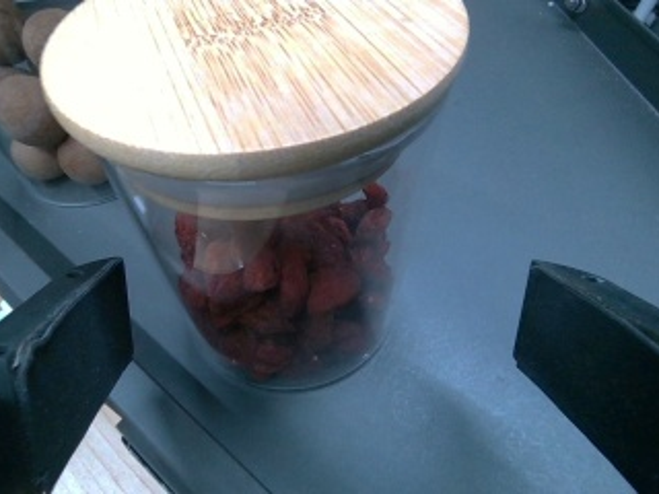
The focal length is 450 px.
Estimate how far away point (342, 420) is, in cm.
11.7
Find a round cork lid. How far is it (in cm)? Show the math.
Location: (209, 89)
Opposite edges: (46, 90), (443, 90)
Span in pixels = 443 - 46 = 397 px
Actual span ≈ 5.5 cm
Distance from the camera = focal length × actual span / span in pixels = 450 × 5.5 / 397 = 6.2 cm
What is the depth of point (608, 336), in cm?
6.8
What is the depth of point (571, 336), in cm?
7.6
